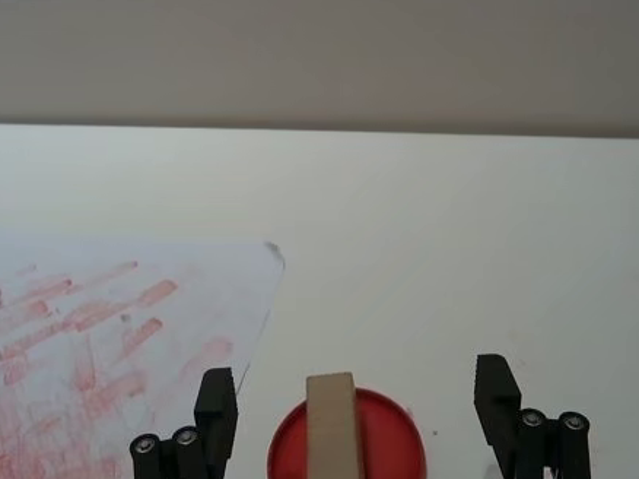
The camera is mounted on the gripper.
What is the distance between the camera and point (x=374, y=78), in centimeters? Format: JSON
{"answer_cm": 34.8}
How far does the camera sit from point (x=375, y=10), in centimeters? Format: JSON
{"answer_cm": 31.6}
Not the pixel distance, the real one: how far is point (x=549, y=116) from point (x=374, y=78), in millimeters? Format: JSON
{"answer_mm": 109}
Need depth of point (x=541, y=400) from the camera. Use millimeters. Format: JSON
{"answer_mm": 240}
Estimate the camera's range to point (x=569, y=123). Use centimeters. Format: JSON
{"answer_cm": 34.2}
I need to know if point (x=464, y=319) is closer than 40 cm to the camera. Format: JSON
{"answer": true}
